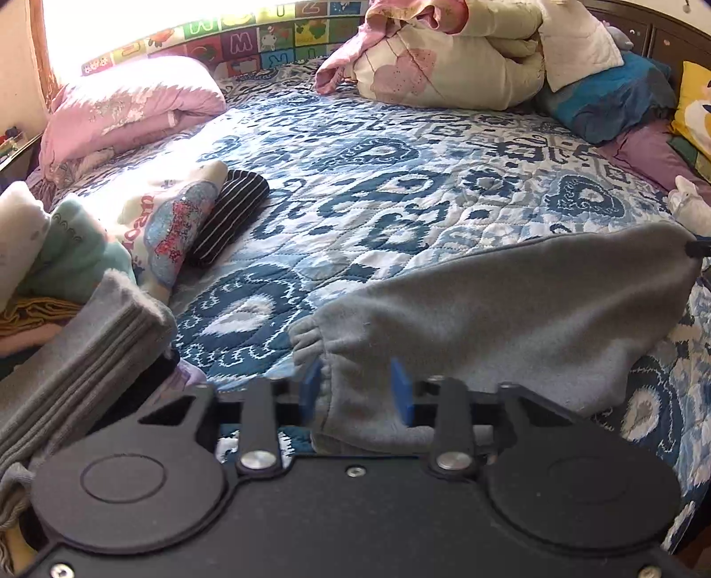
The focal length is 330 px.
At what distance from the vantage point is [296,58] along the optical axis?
133.8 cm

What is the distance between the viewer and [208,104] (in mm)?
886

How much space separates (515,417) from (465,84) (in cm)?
93.4

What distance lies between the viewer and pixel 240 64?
1250mm

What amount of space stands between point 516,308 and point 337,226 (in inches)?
10.50

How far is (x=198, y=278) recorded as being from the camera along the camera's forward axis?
0.369 metres

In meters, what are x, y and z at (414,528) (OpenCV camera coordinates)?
(0.009, 0.040, 0.044)

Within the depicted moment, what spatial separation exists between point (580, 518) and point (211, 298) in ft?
1.203

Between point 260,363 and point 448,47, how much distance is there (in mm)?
862

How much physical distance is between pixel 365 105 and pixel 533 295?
2.834 feet

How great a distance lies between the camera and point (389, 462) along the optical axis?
0.061m

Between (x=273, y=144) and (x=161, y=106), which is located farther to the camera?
(x=161, y=106)

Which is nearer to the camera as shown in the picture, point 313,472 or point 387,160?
point 313,472

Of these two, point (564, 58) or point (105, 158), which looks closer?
point (564, 58)

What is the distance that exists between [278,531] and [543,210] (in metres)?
0.532

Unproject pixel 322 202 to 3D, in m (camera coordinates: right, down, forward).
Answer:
(-0.050, -0.121, 0.466)

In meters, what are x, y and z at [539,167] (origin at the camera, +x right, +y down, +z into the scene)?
(0.365, -0.238, 0.563)

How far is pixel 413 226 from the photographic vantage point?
419 mm

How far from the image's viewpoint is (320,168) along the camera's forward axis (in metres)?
0.557

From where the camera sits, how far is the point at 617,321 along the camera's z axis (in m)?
0.210

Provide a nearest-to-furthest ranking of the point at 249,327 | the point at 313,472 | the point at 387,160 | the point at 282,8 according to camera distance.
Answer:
1. the point at 313,472
2. the point at 249,327
3. the point at 387,160
4. the point at 282,8

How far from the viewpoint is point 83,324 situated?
0.656 feet

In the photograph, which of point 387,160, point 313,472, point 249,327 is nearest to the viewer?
point 313,472
